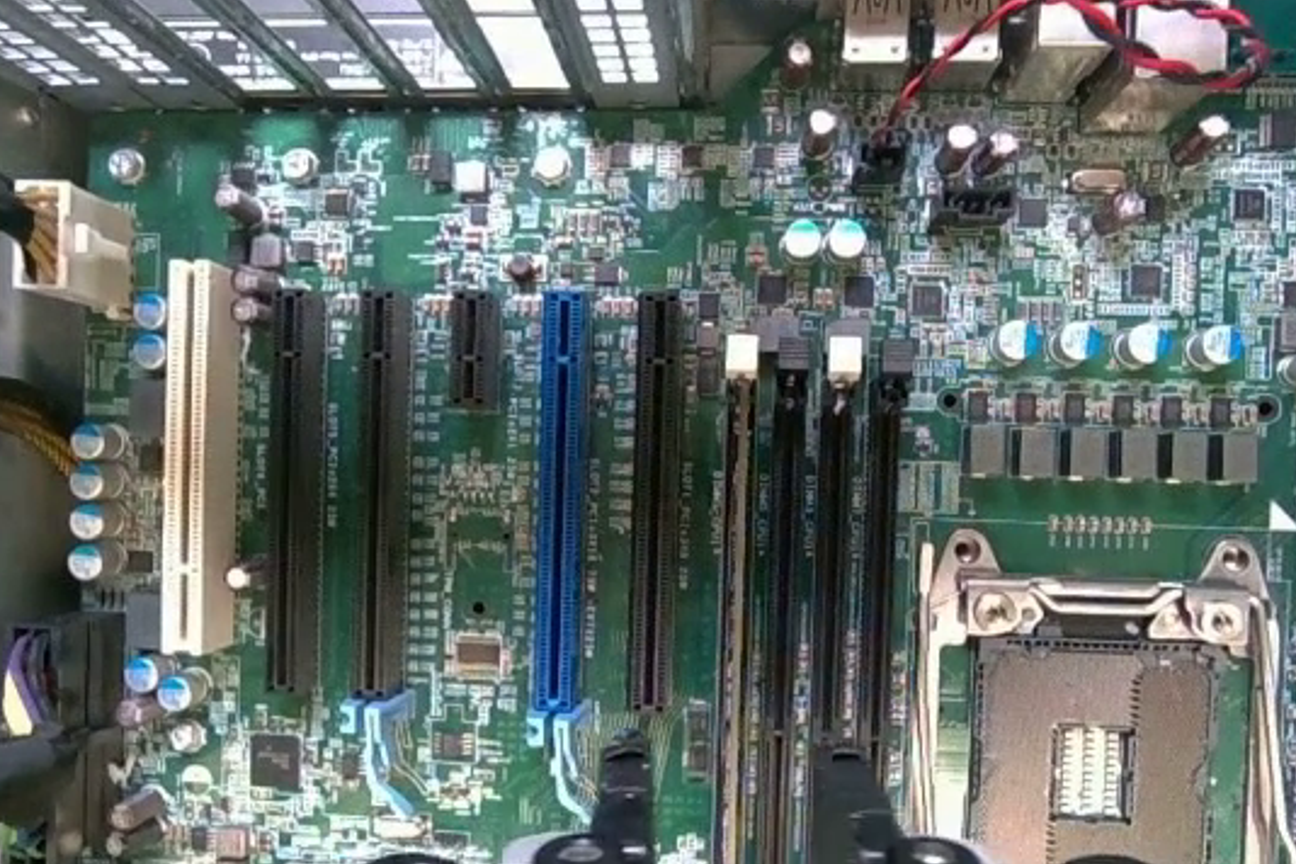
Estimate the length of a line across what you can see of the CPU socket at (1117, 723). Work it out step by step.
True span ≈ 7.8 cm
Edges: (910, 718), (1276, 728)
Apparent span = sqrt((1276 - 910)^2 + (728 - 718)^2) = 366 px
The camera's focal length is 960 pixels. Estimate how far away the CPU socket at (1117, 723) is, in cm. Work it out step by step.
Depth = focal length * true span / apparent span = 960 * 7.8 / 366 = 20.5 cm
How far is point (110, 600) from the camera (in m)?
0.221
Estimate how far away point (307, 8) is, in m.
0.173
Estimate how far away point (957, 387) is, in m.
0.206
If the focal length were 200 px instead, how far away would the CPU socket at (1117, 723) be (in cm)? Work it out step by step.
Depth = focal length * true span / apparent span = 200 * 7.8 / 366 = 4.3 cm
